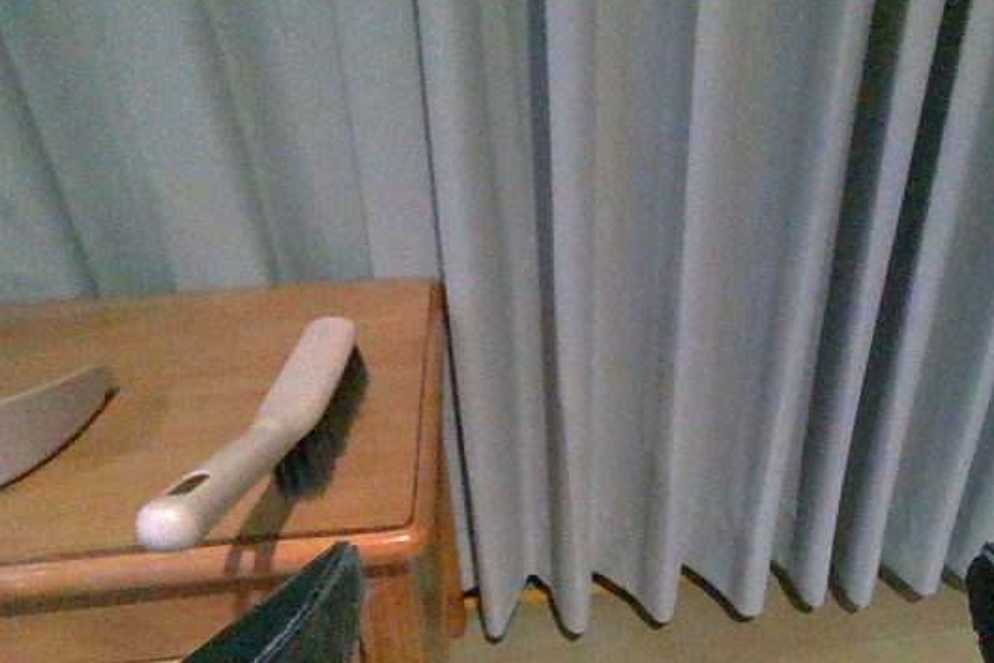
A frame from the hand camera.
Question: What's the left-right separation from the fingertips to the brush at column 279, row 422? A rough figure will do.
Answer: 18 cm to the left

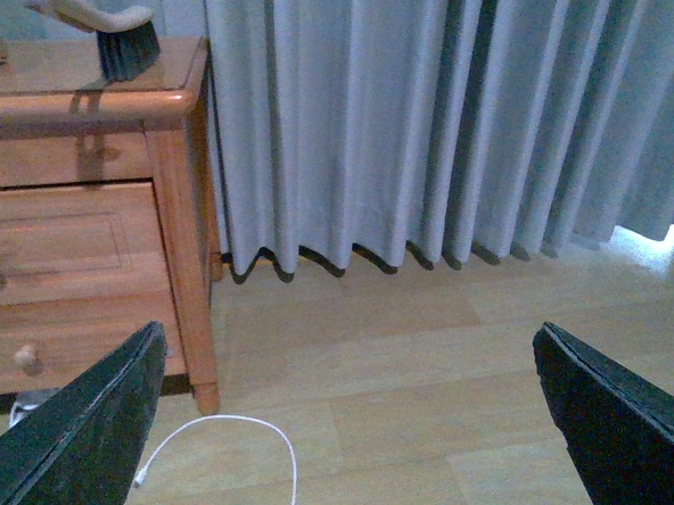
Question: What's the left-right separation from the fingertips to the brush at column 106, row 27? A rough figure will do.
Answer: 21 cm to the left

